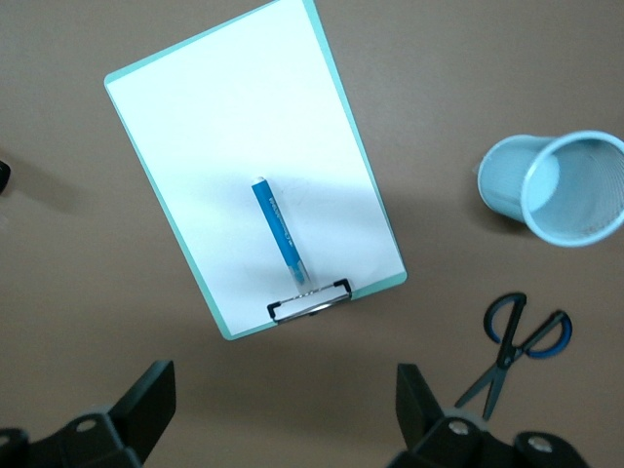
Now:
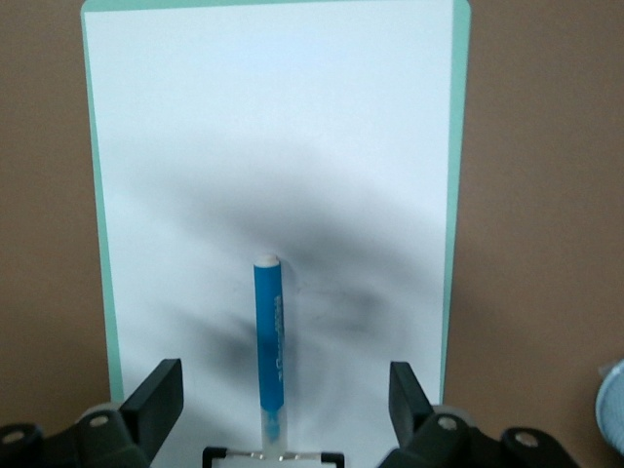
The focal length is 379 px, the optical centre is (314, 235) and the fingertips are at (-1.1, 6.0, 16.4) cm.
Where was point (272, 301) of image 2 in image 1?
[268, 201]
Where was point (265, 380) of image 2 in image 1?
[283, 249]
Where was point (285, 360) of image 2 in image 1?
[291, 235]
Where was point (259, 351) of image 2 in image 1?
[274, 234]
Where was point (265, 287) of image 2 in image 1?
[261, 193]
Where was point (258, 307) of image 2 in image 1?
[262, 208]
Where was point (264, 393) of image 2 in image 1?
[285, 256]
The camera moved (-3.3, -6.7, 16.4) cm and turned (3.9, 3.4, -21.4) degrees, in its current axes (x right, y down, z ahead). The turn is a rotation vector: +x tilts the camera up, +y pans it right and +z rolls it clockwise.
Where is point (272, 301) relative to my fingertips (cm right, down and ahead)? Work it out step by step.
In image 1: (268, 201)
Lens distortion: small
With the camera's turn undone = (268, 201) rotated by (-3.9, -3.4, 21.4) degrees = (257, 208)
Parallax in y = 208 - 301 = -93 px
Pixels from centre = 208 - 235 = -27 px
Depth = (focal length · move down - pixels from centre · move ahead) / parallax = (379 · (-6.7) - (-27) · 16.4) / (-93) = (-2539.3 - (-442.8)) / (-93) = -2096.5 / (-93) = 22.5 cm
Right of the camera = (x - centre x) · depth / focal length = (272 - 314) · 22.5 / 379 = -2.5 cm
Down from the camera = (y - centre y) · depth / focal length = (301 - 235) · 22.5 / 379 = 3.9 cm
Offset = (right, down, depth) - fingertips = (-2.5, 3.9, 22.5) - (-1.1, 6.0, 16.4) = (-1.4, -2.1, 6.1) cm
Would the fingertips close on that exact spot? no
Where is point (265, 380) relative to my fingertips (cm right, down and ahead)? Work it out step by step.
In image 1: (283, 249)
Lens distortion: small
With the camera's turn undone = (283, 249) rotated by (-3.9, -3.4, 21.4) degrees = (253, 258)
Parallax in y = 258 - 380 = -122 px
Pixels from centre = 258 - 235 = 23 px
Depth = (focal length · move down - pixels from centre · move ahead) / parallax = (379 · (-6.7) - 23 · 16.4) / (-122) = (-2539.3 - 377.2) / (-122) = -2916.5 / (-122) = 23.9 cm
Right of the camera = (x - centre x) · depth / focal length = (265 - 314) · 23.9 / 379 = -3.1 cm
Down from the camera = (y - centre y) · depth / focal length = (380 - 235) · 23.9 / 379 = 9.1 cm
Offset = (right, down, depth) - fingertips = (-3.1, 9.1, 23.9) - (-1.1, 6.0, 16.4) = (-2.0, 3.1, 7.5) cm
Would the fingertips close on that exact spot? no
